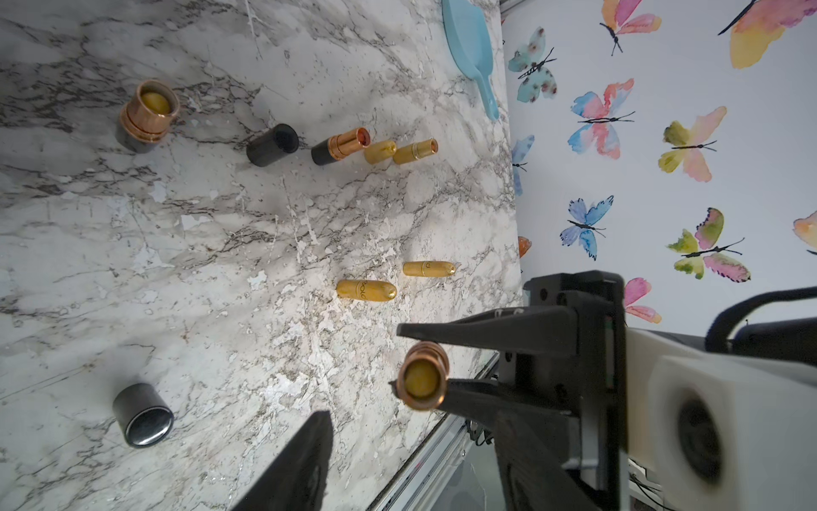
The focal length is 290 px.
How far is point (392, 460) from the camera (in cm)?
36.1
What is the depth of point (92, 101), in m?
0.165
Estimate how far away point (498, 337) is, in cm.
12.6
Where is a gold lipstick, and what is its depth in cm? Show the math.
Pixel: (421, 150)
Opposite edges: (393, 159), (437, 144)
Apparent size = sqrt((437 - 393)**2 + (159 - 144)**2) = 46 px
Physical size ~ 5.8 cm
Distance = focal length * physical size / apparent size = 290 * 5.8 / 46 = 36.6 cm
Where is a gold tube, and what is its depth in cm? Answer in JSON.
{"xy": [358, 290], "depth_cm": 27.3}
